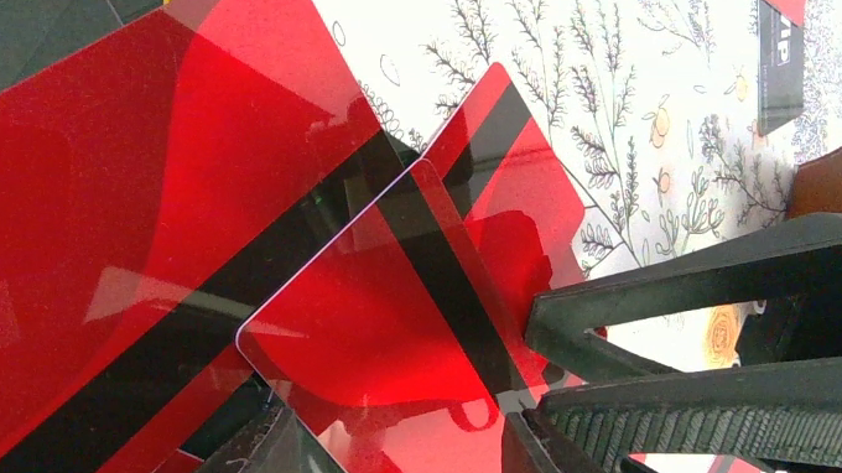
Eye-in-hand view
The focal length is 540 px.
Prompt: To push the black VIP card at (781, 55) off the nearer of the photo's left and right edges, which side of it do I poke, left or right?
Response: Left

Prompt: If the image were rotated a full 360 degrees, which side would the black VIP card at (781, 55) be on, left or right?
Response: Right

